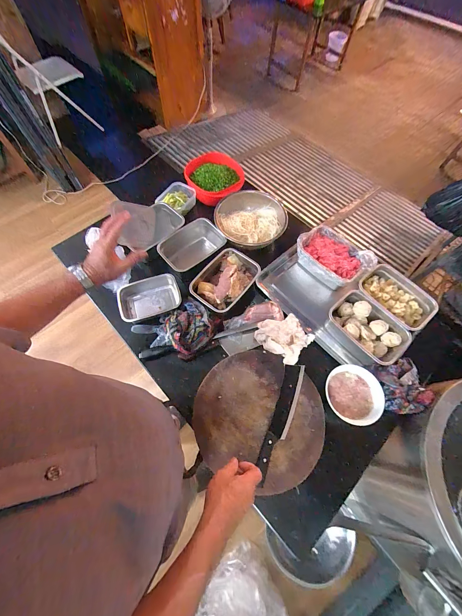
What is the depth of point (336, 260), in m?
0.79
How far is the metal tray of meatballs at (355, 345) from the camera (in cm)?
73.0
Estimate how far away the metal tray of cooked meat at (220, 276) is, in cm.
76.3
